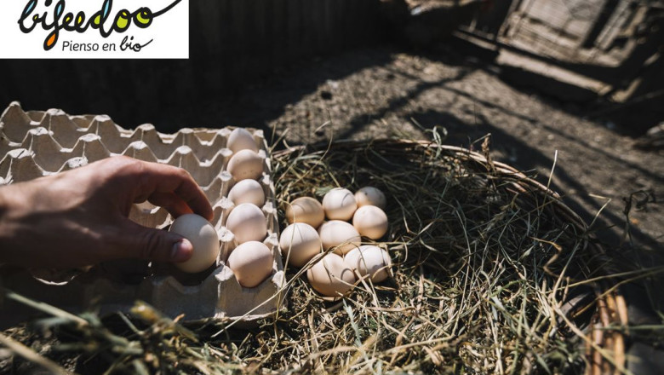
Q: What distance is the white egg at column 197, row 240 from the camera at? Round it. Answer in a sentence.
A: The white egg at column 197, row 240 has a depth from the camera of 39 centimeters.
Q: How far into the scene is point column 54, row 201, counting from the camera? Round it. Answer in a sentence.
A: The z-distance from the camera to point column 54, row 201 is 33 centimeters.
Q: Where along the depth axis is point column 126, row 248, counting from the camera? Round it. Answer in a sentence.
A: In camera coordinates, point column 126, row 248 has a depth of 35 centimeters.
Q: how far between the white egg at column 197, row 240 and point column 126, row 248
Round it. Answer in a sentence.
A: The direct distance between the white egg at column 197, row 240 and point column 126, row 248 works out to 6 centimeters.
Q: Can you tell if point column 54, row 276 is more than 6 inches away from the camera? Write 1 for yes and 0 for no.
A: 1
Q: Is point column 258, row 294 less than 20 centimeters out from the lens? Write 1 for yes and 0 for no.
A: 0
